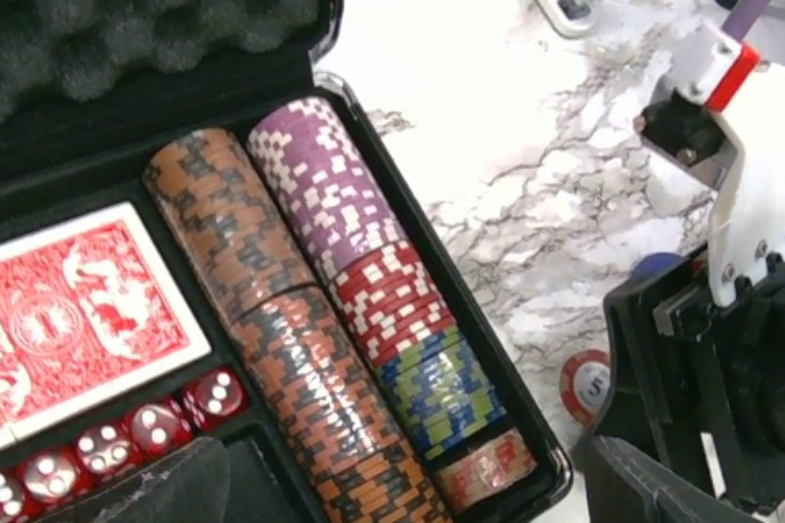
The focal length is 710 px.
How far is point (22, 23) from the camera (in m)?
0.221
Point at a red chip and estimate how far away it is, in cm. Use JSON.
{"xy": [584, 384], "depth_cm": 34.9}
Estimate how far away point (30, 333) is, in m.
0.242
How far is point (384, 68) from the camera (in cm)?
35.6
